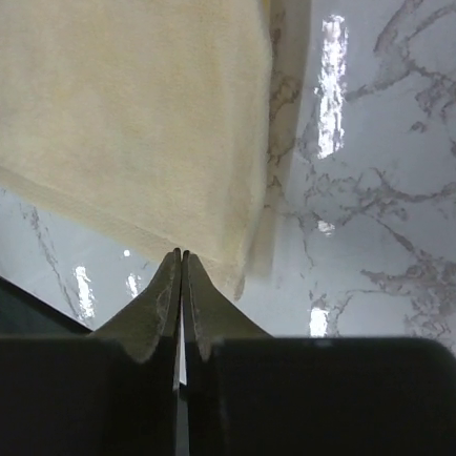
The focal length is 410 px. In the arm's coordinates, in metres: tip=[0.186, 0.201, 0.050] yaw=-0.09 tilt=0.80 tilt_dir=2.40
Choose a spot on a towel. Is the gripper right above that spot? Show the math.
Towel: pixel (110, 71)
Spot straight below the gripper: (236, 227)
Offset right in the image ≈ -0.069 m
Offset up in the image ≈ 0.059 m
Image right, in the arm's axes = (cos(yaw), sin(yaw)) = (cos(-0.09), sin(-0.09)) = (0.996, -0.090)
Image up, in the arm's axes = (-sin(yaw), cos(yaw)) = (0.090, 0.996)
Move = offset right × image right + offset up × image up = -0.069 × (0.996, -0.090) + 0.059 × (0.090, 0.996) = (-0.063, 0.065) m
New position = tip + move = (0.186, 0.201) + (-0.063, 0.065) = (0.123, 0.266) m
Length of the move = √((-0.063)² + 0.065²) = 0.091 m
Lined up (within 0.02 m)? 0.091 ≥ 0.02, so no
